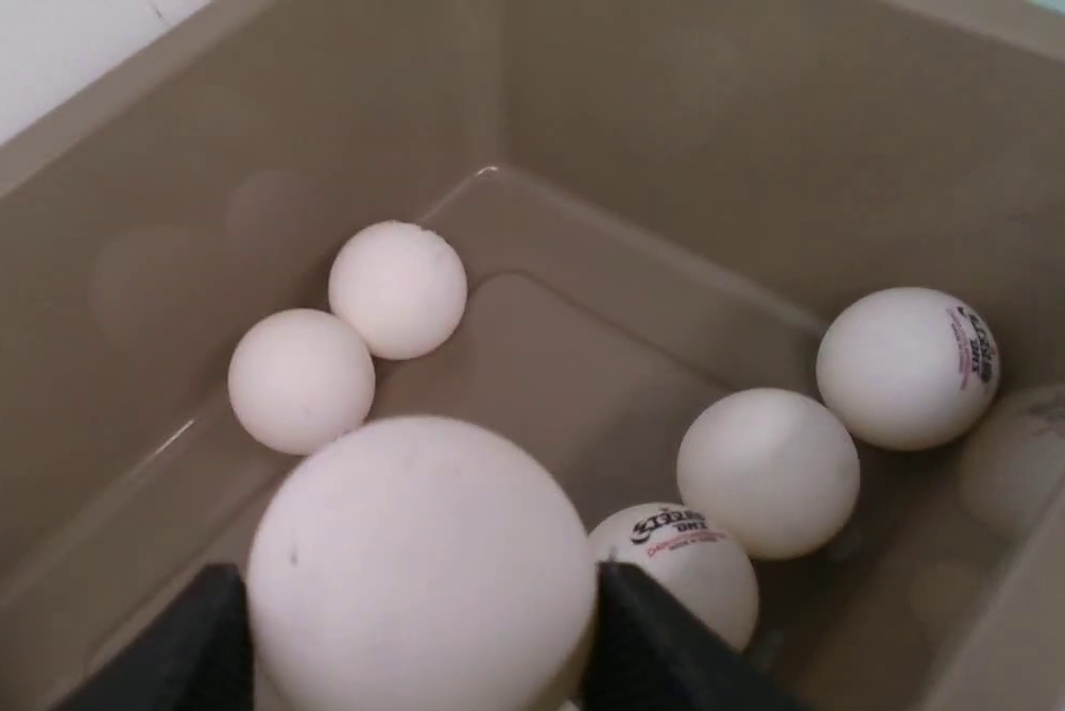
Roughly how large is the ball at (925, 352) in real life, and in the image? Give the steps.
Actual size: about 4.0 cm
Edge pixels: (847, 424), (972, 309)
Size in pixels = sqrt((972 - 847)^2 + (424 - 309)^2) = 170 px
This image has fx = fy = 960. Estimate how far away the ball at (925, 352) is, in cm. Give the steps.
Distance from the camera = focal length * actual size / size in pixels = 960 * 4.0 / 170 = 22.6 cm
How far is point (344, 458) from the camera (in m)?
0.13
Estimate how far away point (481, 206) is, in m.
0.34
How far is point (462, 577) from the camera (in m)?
0.12
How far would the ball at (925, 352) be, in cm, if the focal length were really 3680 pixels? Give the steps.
Distance from the camera = focal length * actual size / size in pixels = 3680 * 4.0 / 170 = 86.6 cm
